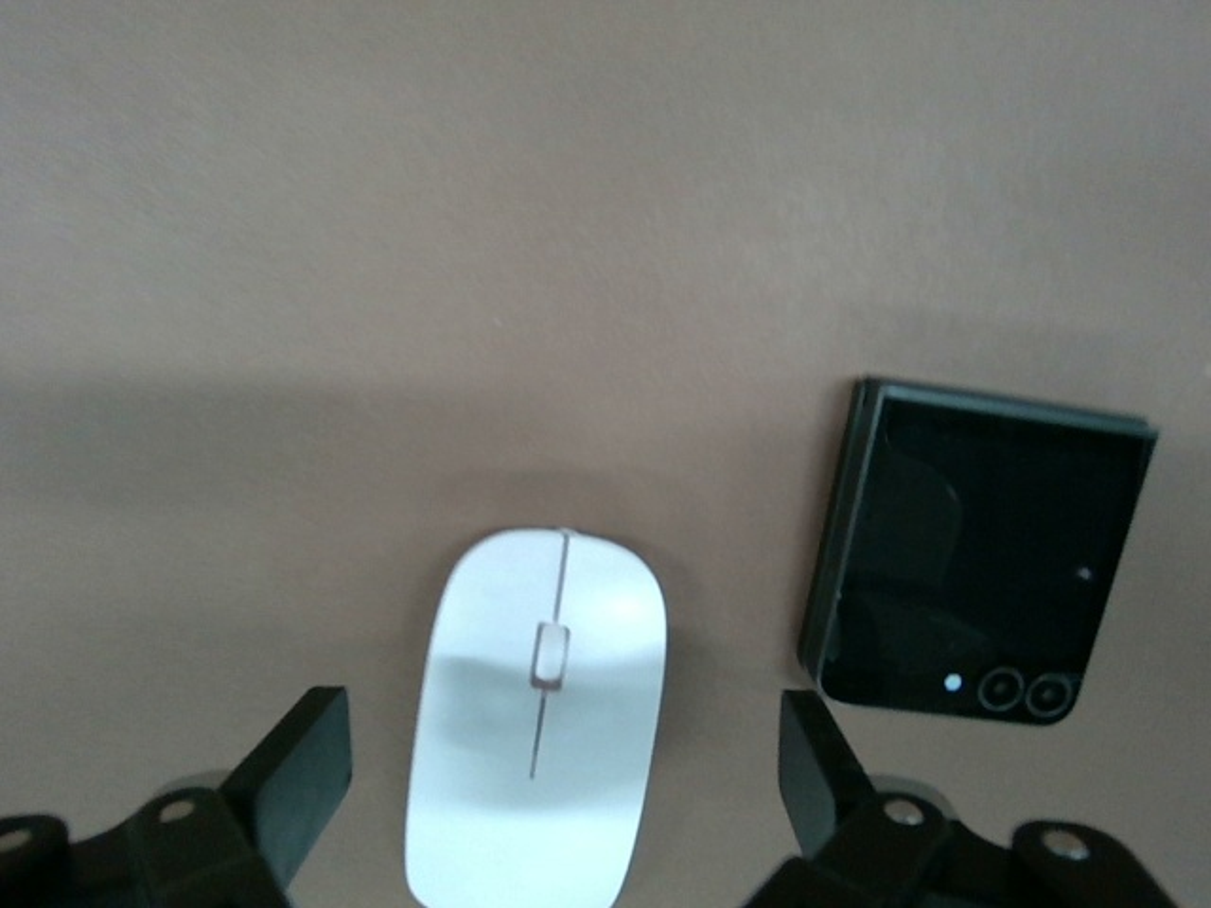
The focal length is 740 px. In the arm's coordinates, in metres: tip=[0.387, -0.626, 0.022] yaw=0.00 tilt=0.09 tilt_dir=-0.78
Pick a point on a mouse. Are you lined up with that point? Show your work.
Mouse: pixel (544, 663)
Where the gripper would land: (565, 725)
Offset right in the picture ~ -0.005 m
Offset up in the picture ~ 0.015 m
Picture right, in the arm's axes = (cos(yaw), sin(yaw)) = (cos(0.00), sin(0.00)) = (1.000, 0.000)
Picture up, in the arm's axes = (-sin(yaw), cos(yaw)) = (0.000, 1.000)
Move = offset right * picture right + offset up * picture up = -0.005 * (1.000, 0.000) + 0.015 * (0.000, 1.000) = (-0.005, 0.015) m
Goal = tip + move = (0.387, -0.626) + (-0.005, 0.015) = (0.382, -0.611) m
Distance to move = sqrt((-0.005)**2 + 0.015**2) = 0.016 m
Lined up (within 0.02 m)? 0.016 < 0.02, so yes
